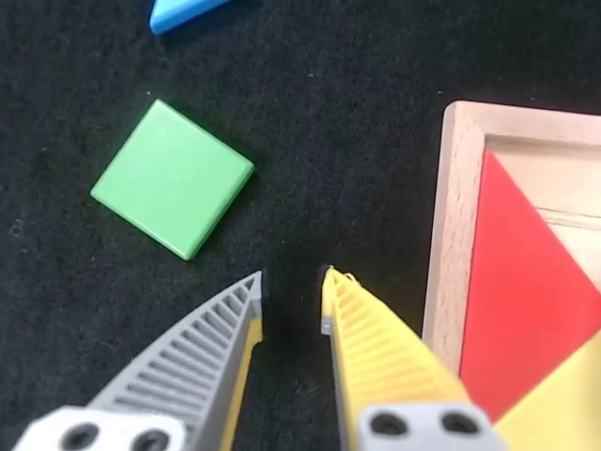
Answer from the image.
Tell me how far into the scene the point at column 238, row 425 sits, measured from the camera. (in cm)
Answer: 13.5
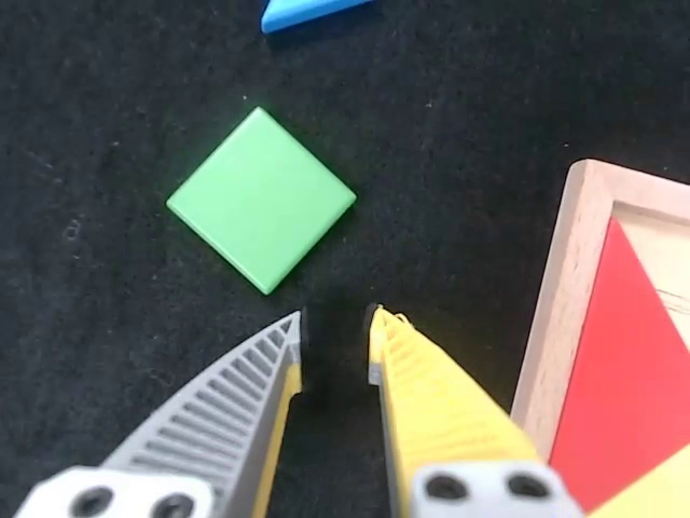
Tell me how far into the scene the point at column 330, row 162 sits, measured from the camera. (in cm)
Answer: 13.7
